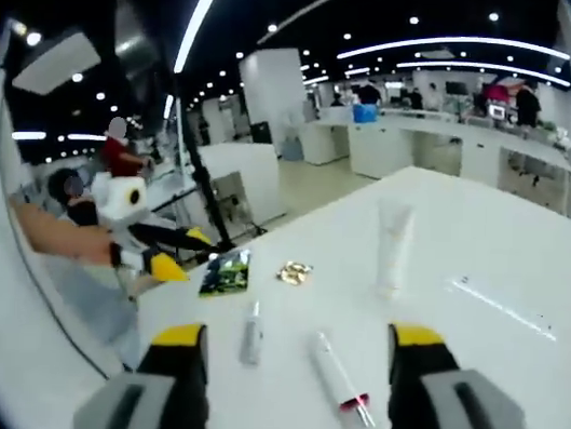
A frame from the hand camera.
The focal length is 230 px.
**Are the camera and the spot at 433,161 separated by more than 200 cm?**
yep

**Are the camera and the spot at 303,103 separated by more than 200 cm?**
yep

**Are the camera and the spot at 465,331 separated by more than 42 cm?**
nope

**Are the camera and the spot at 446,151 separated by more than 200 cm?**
yep

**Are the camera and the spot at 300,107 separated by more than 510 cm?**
nope

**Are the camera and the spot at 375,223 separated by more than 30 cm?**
yep

